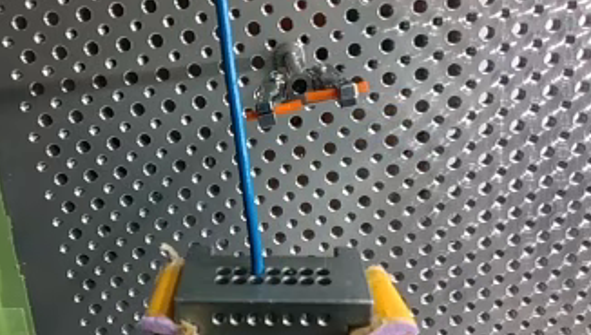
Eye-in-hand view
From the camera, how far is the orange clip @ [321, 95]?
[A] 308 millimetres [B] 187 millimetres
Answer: [B]
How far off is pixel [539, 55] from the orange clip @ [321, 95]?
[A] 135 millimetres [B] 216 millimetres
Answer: [B]
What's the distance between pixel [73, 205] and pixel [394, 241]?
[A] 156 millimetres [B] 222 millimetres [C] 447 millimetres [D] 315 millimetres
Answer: [B]
